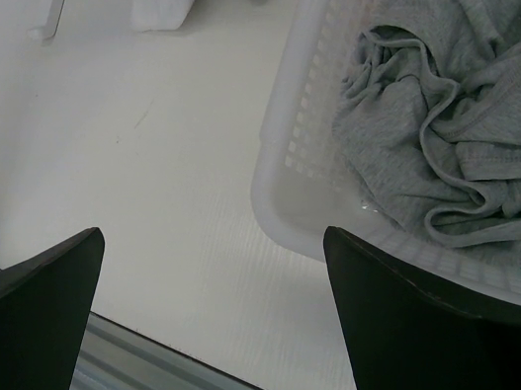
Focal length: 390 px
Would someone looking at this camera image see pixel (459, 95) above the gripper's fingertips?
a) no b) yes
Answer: b)
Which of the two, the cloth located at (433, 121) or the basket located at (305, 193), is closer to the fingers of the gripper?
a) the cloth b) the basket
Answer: b)
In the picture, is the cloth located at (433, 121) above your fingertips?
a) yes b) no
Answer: a)
